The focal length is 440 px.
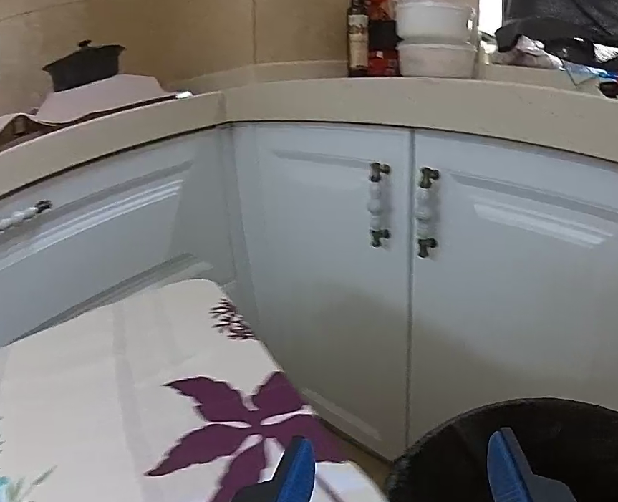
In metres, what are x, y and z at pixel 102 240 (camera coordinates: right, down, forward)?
(-0.347, -0.031, 0.678)

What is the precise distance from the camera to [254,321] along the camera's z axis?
0.954 metres

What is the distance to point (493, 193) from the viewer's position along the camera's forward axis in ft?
1.547

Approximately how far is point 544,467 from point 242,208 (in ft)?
2.286

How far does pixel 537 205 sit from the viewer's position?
1.425ft

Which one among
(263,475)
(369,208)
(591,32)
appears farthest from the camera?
(591,32)

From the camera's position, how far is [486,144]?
456mm

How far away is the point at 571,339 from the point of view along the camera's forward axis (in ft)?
1.453

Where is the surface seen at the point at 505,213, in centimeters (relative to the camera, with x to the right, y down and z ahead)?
(22.2, -4.9, 46.8)

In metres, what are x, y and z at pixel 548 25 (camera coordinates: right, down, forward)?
(0.481, -0.528, 0.774)

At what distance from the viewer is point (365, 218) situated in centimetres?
63.0

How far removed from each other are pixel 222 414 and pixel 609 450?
1.042ft

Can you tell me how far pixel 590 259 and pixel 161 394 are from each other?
43.1cm

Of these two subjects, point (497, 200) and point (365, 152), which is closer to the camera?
point (497, 200)

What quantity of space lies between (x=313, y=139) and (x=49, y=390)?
0.497 m

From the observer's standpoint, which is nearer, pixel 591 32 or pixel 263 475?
pixel 263 475

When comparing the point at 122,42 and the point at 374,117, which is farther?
the point at 122,42

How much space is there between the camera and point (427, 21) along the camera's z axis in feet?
2.799

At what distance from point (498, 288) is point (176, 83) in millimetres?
1003

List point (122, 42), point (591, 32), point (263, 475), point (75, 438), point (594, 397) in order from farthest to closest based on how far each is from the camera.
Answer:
point (122, 42)
point (591, 32)
point (594, 397)
point (75, 438)
point (263, 475)

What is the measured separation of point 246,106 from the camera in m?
0.728

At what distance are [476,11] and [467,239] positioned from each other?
736 mm

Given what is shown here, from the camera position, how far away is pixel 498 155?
45.0 centimetres
